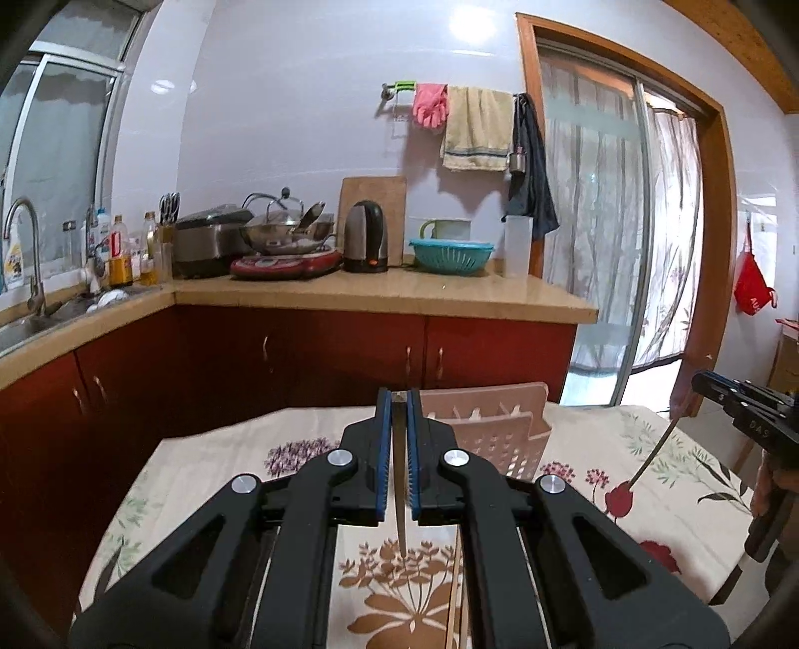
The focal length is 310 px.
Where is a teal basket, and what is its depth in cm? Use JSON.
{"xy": [439, 255], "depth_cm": 94.5}
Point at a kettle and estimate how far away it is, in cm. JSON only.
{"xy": [364, 228], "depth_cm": 91.1}
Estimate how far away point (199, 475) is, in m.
0.346
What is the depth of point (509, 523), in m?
0.049
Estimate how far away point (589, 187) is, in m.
1.226
